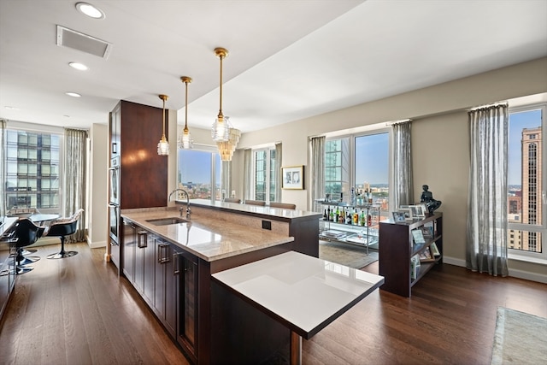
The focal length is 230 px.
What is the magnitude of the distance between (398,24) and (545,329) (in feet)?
10.6

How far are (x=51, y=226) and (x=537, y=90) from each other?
7.90 metres

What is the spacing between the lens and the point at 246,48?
2131 mm

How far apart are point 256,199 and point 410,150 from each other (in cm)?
462

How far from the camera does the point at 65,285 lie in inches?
124

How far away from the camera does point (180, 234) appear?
210 centimetres

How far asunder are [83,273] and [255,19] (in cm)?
424

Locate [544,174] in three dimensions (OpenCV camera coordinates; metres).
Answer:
(3.77, -0.11, 3.21)

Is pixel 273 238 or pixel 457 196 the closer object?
pixel 273 238

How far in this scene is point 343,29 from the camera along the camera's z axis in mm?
2404

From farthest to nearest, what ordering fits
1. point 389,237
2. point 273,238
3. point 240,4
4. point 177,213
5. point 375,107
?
point 375,107
point 177,213
point 389,237
point 273,238
point 240,4

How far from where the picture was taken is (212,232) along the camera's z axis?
224cm

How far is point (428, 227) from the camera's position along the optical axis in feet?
12.2

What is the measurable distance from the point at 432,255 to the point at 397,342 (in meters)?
2.33

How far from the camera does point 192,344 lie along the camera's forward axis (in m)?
1.74

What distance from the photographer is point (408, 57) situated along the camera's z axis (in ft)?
9.70

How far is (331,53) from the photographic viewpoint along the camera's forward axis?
286 cm

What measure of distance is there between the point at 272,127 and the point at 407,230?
15.5 feet

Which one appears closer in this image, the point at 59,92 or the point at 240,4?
the point at 240,4

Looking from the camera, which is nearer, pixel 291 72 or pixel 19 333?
pixel 19 333

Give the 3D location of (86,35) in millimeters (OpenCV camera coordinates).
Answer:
(-1569, -1235, 1939)

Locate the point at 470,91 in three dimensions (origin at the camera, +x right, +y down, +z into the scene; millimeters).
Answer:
(3001, -1393, 3516)

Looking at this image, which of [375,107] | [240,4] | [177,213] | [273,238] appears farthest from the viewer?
[375,107]
